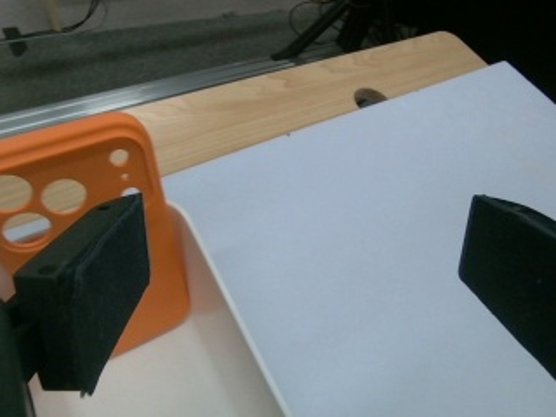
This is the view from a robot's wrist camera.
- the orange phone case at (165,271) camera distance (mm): 219
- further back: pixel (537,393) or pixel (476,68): pixel (476,68)
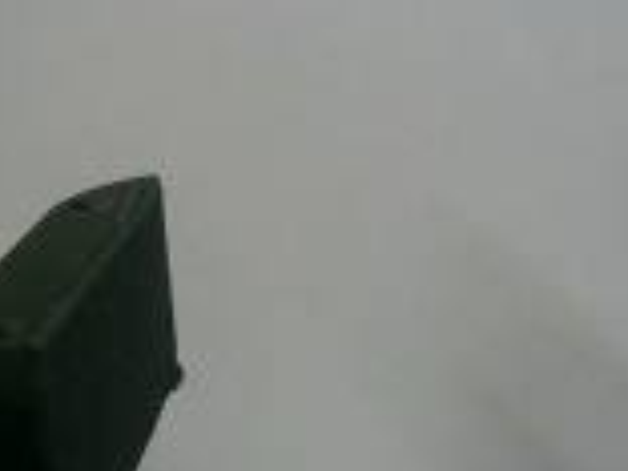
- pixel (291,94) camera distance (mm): 238
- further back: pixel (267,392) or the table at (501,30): table at (501,30)
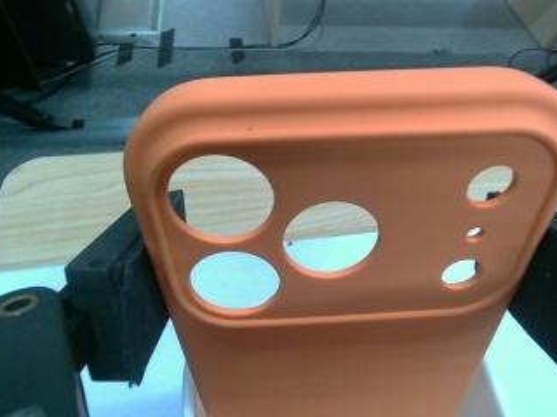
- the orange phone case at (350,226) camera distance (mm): 281
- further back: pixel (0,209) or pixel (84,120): pixel (84,120)
